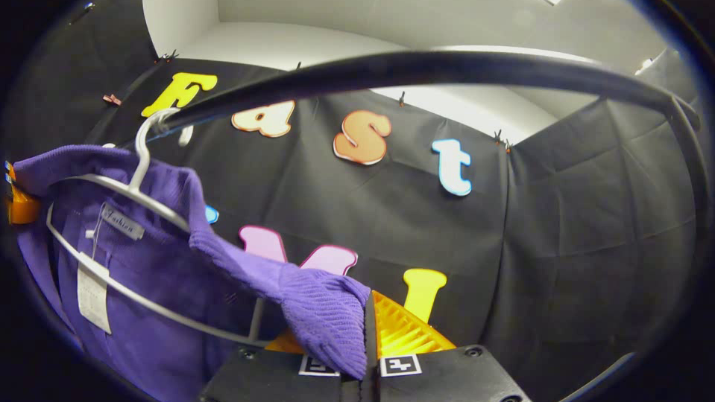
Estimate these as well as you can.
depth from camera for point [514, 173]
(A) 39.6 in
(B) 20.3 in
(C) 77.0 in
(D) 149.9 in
A
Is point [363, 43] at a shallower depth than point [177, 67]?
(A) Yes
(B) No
B
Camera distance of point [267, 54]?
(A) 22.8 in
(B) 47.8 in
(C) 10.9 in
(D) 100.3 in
B
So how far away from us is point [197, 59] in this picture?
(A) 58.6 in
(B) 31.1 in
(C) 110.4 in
B
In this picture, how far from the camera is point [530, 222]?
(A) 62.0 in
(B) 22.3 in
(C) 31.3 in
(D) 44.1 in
C
